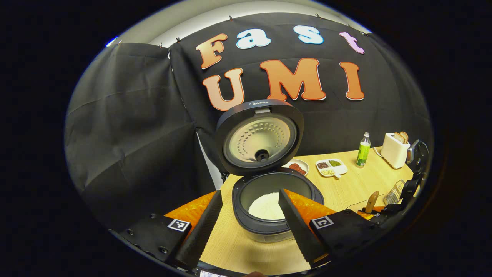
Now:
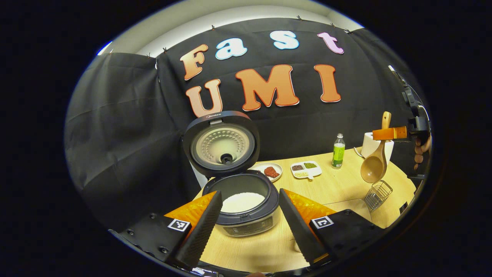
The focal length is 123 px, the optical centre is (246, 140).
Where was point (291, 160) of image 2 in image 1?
[315, 157]
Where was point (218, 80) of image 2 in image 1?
[240, 70]
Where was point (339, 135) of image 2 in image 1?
[366, 134]
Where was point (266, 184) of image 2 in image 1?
[306, 183]
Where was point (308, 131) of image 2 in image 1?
[333, 128]
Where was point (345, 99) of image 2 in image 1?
[368, 97]
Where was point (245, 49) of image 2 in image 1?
[269, 40]
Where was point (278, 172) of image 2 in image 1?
[304, 170]
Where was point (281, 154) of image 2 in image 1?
[305, 151]
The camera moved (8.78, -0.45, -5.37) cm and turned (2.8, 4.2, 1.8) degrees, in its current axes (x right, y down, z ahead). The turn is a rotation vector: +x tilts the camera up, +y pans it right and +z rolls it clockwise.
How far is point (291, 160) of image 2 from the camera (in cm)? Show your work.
Same point in image 1: (315, 157)
Lens distortion: too large to triangulate
Estimated depth ≈ 75.3 cm
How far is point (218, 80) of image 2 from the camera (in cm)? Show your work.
Same point in image 1: (240, 70)
Lens distortion: too large to triangulate
Estimated depth ≈ 72.4 cm
